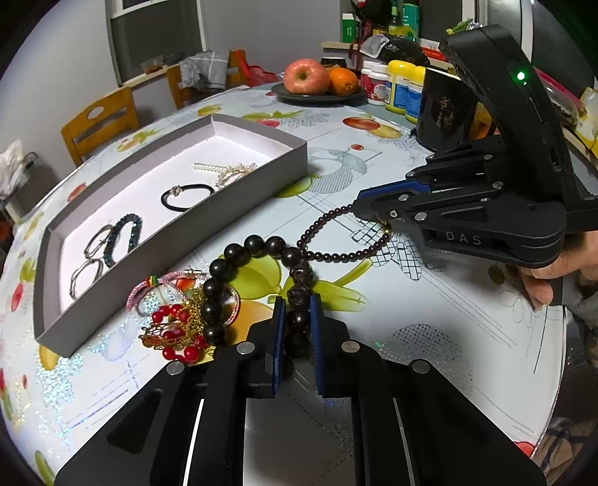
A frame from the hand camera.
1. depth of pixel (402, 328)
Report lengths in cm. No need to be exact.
About 12 cm
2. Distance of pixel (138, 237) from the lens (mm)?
About 176 mm
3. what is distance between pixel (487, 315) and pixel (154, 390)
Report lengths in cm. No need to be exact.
About 19 cm
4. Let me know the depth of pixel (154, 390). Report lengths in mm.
About 50 mm
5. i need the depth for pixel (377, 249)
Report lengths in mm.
About 158 mm
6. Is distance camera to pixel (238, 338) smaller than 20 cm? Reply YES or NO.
YES
